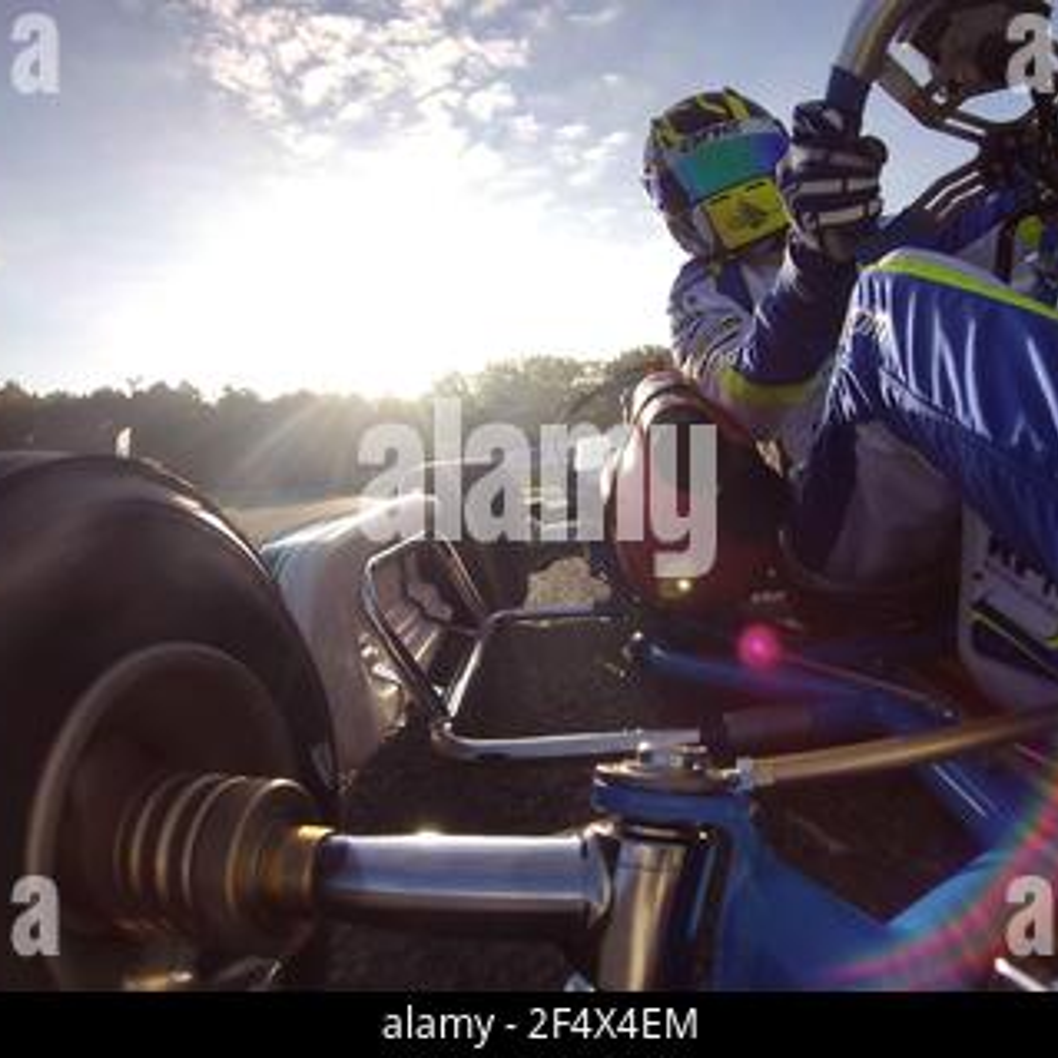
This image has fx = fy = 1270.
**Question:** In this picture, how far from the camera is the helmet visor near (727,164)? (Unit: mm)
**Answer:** It's roughly 2000 mm from the lens.

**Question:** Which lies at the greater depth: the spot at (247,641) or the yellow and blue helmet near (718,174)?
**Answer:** The yellow and blue helmet near (718,174) lies farther out.

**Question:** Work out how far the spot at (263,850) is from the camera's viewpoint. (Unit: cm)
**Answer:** Roughly 97.8 cm.

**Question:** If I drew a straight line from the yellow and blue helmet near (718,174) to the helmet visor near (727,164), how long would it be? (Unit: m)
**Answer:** Around 0.023 m, point to point.

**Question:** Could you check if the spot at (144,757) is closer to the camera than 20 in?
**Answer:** Nope.

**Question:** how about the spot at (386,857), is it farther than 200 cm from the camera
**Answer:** Nope.

